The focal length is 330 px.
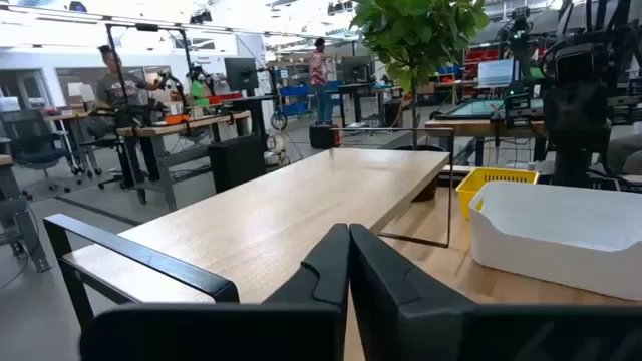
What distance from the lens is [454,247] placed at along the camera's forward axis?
49.9cm

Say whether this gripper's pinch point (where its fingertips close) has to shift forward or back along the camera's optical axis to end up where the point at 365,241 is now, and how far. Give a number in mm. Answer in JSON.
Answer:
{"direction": "back", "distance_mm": 20}

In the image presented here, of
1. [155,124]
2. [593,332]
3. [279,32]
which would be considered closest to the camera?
[593,332]

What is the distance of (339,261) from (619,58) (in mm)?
616

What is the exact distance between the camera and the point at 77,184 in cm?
428.4

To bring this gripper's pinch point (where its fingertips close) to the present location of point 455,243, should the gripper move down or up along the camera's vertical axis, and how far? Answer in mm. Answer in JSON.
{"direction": "down", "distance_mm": 75}

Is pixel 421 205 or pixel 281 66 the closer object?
pixel 421 205

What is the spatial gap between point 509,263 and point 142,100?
3.61m

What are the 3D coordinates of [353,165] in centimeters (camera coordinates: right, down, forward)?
(4.1, -2.3, 43.6)

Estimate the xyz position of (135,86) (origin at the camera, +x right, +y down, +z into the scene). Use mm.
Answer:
(-1871, -965, 3222)

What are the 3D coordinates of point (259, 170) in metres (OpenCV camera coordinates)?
(-0.710, -0.137, 3.623)

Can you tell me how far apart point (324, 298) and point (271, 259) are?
16.2 centimetres

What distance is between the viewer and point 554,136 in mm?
616

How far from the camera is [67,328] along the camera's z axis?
5.797ft

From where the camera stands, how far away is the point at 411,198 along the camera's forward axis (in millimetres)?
328

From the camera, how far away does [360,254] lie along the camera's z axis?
0.276 ft

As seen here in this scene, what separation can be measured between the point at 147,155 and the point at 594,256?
3.78 meters

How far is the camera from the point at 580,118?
503 mm

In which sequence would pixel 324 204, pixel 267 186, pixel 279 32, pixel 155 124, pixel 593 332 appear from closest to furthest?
pixel 593 332 < pixel 324 204 < pixel 267 186 < pixel 155 124 < pixel 279 32

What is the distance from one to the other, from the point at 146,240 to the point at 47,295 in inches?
100.89

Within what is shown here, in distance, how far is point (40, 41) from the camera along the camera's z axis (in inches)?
155.14

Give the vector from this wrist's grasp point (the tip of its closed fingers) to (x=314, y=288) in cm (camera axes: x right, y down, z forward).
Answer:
(-1.2, 0.2, -4.6)

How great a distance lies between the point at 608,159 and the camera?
0.59 meters

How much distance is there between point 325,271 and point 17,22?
548.8 centimetres

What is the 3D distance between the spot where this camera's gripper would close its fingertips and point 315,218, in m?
0.17

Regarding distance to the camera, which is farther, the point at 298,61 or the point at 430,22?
the point at 298,61

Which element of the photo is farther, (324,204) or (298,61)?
(298,61)
